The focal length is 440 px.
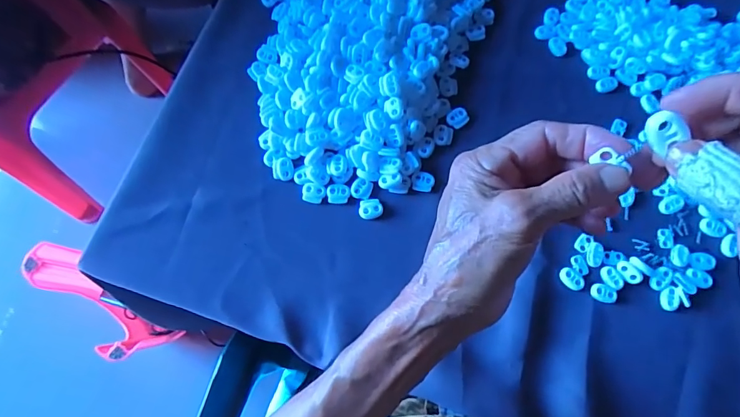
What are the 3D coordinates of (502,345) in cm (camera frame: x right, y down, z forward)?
(11.4, 11.8, 37.4)

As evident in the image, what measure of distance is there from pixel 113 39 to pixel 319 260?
0.57 m

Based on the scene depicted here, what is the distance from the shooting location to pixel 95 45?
0.70 metres

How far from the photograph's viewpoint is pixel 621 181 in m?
0.20

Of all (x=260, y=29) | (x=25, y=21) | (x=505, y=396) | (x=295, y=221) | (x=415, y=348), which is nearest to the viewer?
(x=415, y=348)

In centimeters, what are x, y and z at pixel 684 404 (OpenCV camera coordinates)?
(26.5, 16.5, 36.6)

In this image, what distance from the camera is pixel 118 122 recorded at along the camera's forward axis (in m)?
0.94

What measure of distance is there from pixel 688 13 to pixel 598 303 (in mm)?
322

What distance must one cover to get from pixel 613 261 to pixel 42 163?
2.946 ft

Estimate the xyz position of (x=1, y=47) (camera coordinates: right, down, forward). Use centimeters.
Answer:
(-49.5, -21.6, 58.4)

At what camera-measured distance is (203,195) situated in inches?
16.20

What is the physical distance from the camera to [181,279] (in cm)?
39.1

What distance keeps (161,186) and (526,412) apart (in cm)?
37.8

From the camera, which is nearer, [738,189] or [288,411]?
[738,189]

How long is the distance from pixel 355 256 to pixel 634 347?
256 mm

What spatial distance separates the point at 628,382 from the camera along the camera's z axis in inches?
14.64

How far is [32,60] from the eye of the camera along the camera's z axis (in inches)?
25.13

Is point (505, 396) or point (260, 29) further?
point (260, 29)

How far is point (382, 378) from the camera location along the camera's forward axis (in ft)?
0.78

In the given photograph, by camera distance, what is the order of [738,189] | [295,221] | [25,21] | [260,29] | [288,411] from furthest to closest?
[25,21] → [260,29] → [295,221] → [288,411] → [738,189]

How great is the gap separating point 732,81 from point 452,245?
0.13 m

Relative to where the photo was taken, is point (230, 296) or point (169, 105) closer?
point (230, 296)

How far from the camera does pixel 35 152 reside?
0.74 meters
